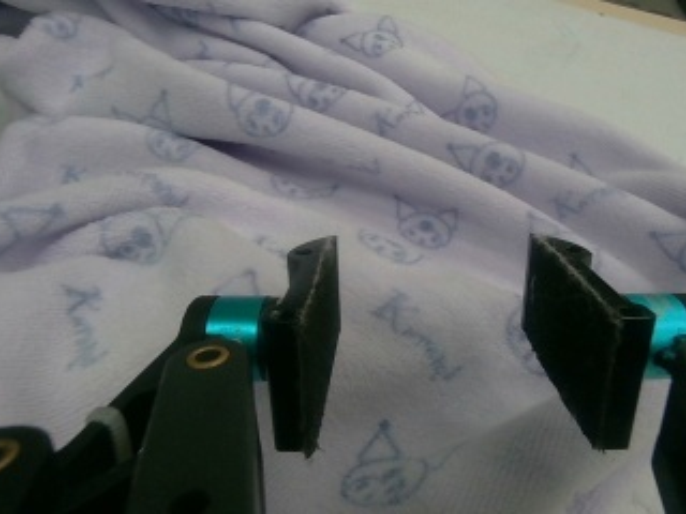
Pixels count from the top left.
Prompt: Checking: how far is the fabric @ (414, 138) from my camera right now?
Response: Roughly 18.1 centimetres from the viewpoint.

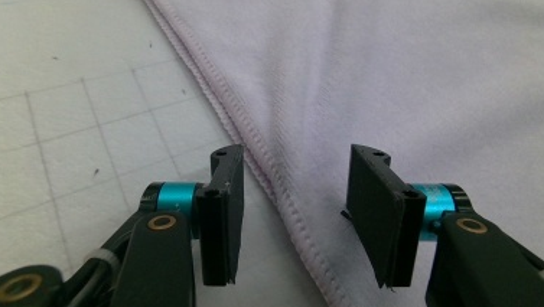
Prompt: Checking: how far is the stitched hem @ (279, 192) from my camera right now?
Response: Roughly 11.7 centimetres from the viewpoint.

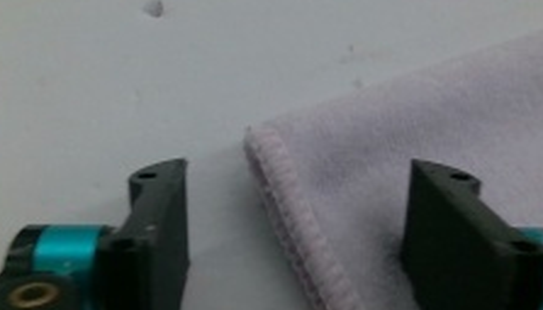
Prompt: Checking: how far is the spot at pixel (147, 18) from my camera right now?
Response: Roughly 14.5 centimetres from the viewpoint.

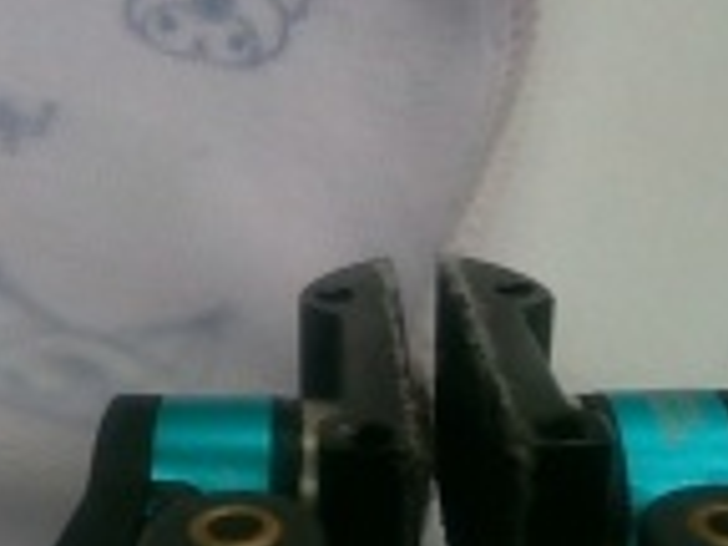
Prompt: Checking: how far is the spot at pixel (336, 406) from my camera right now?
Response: Roughly 8.2 centimetres from the viewpoint.

